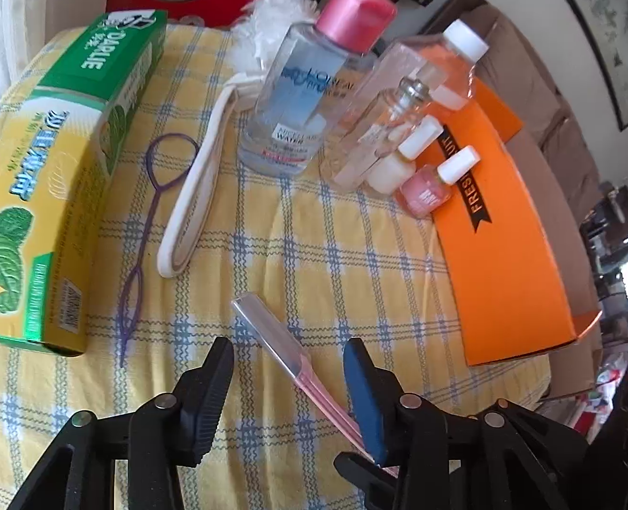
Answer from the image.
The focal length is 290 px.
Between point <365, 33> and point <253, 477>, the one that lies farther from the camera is point <253, 477>.
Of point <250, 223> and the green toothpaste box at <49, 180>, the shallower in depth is the green toothpaste box at <49, 180>.
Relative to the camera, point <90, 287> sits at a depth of 102 mm.
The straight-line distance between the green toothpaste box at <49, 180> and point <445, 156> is 249 mm.
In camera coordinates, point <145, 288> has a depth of 115 mm.
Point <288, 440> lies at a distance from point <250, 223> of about 112 mm.
